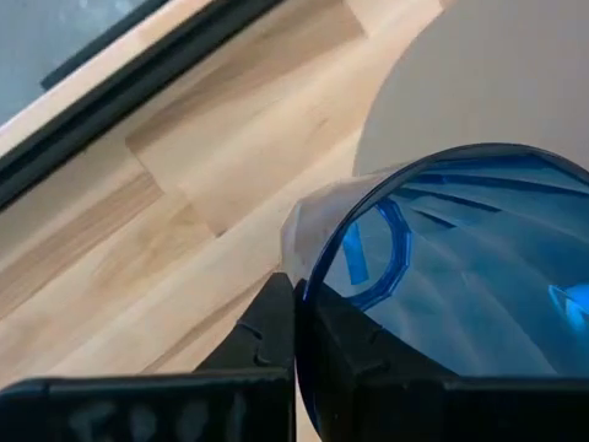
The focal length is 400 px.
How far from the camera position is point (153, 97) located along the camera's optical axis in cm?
24.7

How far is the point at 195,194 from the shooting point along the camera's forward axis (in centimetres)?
25.4

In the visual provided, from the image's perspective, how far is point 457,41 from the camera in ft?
0.918

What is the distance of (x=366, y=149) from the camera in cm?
27.2

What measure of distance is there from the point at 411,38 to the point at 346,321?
0.827ft

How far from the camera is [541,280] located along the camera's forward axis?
13.1 centimetres

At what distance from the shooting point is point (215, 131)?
255 mm

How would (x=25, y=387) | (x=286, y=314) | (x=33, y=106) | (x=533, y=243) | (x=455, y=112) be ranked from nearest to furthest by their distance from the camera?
(x=25, y=387)
(x=286, y=314)
(x=533, y=243)
(x=33, y=106)
(x=455, y=112)

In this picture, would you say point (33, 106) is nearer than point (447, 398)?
No

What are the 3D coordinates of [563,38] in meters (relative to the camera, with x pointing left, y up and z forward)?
(-0.189, 0.128, 0.293)

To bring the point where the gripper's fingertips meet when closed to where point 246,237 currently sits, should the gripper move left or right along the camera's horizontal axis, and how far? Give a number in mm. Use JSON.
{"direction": "left", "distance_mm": 34}

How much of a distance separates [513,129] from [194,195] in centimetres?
22.6

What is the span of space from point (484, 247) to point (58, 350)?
0.251 m

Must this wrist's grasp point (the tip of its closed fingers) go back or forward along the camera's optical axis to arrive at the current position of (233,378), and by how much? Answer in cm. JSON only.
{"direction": "back", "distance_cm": 7.4}

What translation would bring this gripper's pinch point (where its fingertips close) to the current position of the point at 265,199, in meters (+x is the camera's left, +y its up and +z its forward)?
(0.022, 0.034, 0.152)

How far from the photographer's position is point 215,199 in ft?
0.842

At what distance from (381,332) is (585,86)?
31.5 centimetres

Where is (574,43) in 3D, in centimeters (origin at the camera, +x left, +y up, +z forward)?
(-19.7, 12.5, 29.4)

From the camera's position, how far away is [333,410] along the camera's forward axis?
74 mm

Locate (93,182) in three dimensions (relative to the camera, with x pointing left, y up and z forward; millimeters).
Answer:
(128, 25, 243)

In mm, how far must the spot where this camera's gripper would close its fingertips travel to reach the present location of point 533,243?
78

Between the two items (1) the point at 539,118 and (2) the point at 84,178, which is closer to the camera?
(2) the point at 84,178

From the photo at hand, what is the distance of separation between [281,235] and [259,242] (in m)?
0.015

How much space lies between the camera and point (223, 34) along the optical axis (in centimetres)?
24.6

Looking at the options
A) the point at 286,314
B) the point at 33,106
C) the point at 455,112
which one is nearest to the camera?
the point at 286,314

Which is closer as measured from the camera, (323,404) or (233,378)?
(233,378)

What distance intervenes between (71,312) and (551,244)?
10.06 inches
